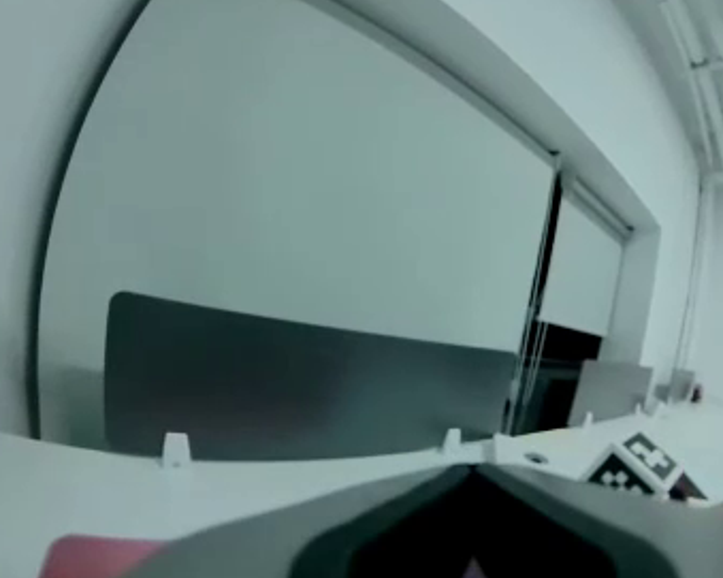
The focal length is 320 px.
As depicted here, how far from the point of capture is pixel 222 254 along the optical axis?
0.69 m

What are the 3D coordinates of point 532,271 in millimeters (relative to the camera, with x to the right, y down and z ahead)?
(626, -71, 1078)

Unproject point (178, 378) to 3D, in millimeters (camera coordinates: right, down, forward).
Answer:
(-287, 131, 483)

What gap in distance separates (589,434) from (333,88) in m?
1.34

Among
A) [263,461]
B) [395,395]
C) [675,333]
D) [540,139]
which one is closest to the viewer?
[263,461]

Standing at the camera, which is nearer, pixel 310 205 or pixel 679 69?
pixel 310 205

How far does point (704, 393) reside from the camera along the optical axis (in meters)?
1.59

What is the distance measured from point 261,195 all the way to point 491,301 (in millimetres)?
750

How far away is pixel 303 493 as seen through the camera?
476 mm

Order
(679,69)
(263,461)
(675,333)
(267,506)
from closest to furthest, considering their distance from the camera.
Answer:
(267,506), (263,461), (679,69), (675,333)

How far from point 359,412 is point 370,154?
0.61m

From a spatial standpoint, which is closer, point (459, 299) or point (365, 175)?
point (365, 175)

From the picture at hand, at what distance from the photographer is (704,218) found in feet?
5.49

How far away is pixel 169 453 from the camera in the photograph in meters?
0.47

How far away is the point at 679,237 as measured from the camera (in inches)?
57.51

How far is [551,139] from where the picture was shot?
1025mm

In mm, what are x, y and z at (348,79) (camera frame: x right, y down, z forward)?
(-56, -524, 759)

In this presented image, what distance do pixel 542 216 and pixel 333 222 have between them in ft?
2.67

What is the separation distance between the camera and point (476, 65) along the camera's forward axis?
0.83 m

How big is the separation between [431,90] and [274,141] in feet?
1.58

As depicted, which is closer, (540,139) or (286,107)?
(286,107)

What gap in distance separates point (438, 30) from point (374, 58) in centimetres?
20.2

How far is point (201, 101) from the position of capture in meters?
0.64
